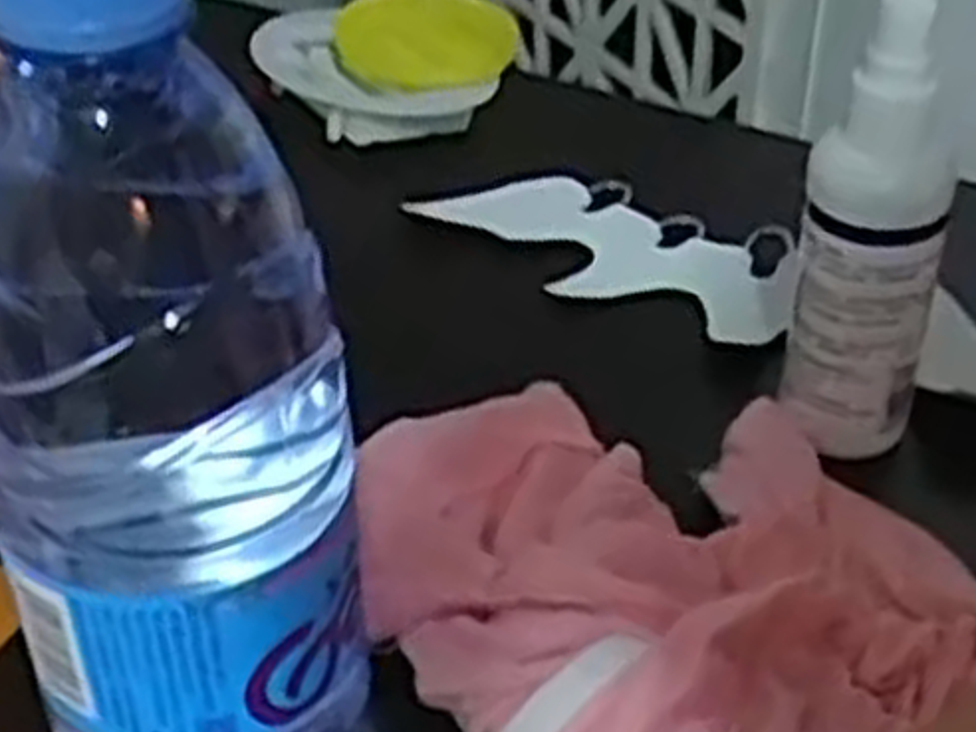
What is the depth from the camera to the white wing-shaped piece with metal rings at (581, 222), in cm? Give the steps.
Edges: (401, 204), (792, 315)
Real span across the view: about 13.5 cm
Span in the image = sqrt((792 - 401)^2 + (315 - 204)^2) = 406 px
Focal length: about 1560 px
Distance = focal length * real span / span in the image = 1560 * 13.5 / 406 = 51.9 cm
